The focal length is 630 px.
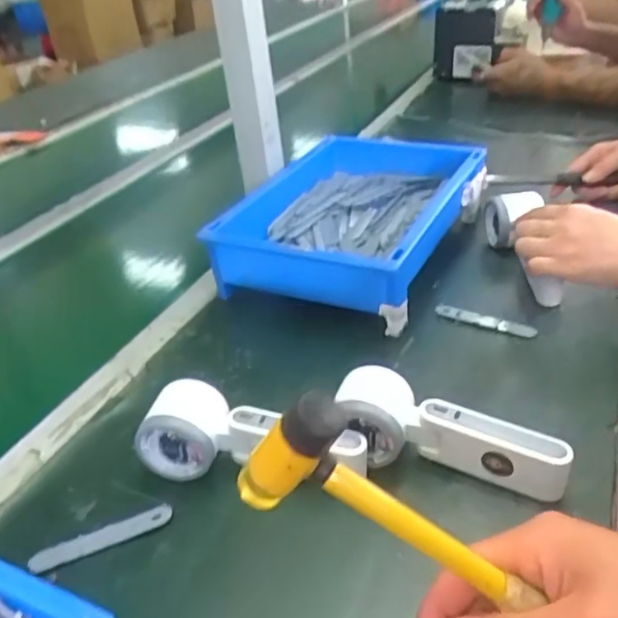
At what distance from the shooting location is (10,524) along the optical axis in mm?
445

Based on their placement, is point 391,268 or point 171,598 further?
point 391,268

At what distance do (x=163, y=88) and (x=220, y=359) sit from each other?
168.5 cm

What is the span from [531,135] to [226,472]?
859 mm

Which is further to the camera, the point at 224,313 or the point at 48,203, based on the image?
the point at 48,203

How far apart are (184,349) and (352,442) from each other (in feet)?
0.773

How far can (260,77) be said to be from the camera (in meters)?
0.701

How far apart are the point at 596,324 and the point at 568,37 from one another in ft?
3.744

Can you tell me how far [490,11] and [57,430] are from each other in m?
1.370

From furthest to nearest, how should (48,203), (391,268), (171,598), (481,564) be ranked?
(48,203) > (391,268) > (171,598) > (481,564)

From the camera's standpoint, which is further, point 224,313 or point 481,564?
point 224,313

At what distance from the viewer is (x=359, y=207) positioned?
0.767 meters

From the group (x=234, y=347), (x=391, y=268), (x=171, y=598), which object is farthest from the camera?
(x=234, y=347)

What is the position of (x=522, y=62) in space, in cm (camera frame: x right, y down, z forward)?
(43.7, -50.6, 129.5)

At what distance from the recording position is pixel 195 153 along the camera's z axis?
6.469 feet

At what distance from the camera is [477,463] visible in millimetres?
438

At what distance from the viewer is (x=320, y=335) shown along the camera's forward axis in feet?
2.002

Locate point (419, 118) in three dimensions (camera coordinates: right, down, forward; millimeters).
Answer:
(213, -366, 1211)

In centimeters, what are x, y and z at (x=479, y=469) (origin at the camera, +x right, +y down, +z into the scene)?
(11.9, 11.2, 43.9)

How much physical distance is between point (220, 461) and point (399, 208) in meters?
0.407

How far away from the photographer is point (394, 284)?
565 mm

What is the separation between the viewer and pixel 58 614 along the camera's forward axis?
0.977ft

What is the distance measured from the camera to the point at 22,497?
468 millimetres
